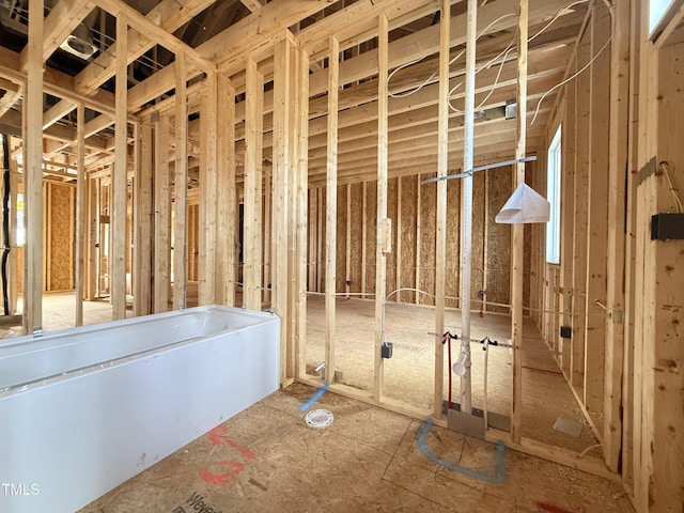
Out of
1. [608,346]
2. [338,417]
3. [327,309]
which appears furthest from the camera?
[327,309]

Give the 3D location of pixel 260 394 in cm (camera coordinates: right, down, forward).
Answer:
(-64, 108, 221)

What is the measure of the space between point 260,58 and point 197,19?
1.49m

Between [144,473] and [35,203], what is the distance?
1.99 m

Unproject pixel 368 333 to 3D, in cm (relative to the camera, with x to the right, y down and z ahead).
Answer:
(38, 113, 411)

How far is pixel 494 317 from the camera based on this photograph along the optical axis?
17.2 feet

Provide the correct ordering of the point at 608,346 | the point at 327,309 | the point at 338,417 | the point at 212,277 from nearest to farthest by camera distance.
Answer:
the point at 608,346
the point at 338,417
the point at 327,309
the point at 212,277

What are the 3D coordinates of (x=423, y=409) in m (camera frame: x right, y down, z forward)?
(0.59, 1.11, 2.05)

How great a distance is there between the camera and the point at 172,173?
6535 mm

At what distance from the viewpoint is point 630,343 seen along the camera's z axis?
142cm

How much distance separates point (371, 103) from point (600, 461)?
13.3 ft

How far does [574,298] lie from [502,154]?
378 cm

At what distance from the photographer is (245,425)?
1889 millimetres

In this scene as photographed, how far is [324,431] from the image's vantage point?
1845 millimetres

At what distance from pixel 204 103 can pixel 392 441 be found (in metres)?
3.52

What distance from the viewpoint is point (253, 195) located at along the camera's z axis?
2672 millimetres

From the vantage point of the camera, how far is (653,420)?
3.94 feet

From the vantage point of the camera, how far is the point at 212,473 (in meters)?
1.47

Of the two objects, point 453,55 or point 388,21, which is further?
point 453,55

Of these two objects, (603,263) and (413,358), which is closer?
(603,263)

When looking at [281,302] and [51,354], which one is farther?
[281,302]

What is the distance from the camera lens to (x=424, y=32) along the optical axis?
2559mm

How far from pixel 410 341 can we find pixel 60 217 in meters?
8.55
